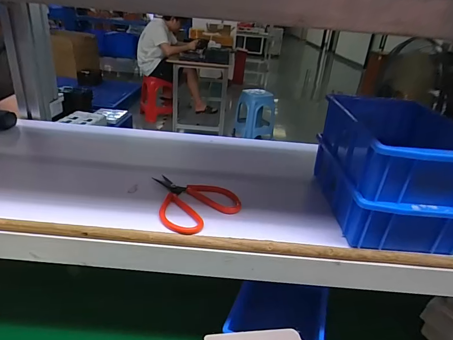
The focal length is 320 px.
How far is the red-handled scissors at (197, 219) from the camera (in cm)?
41.0
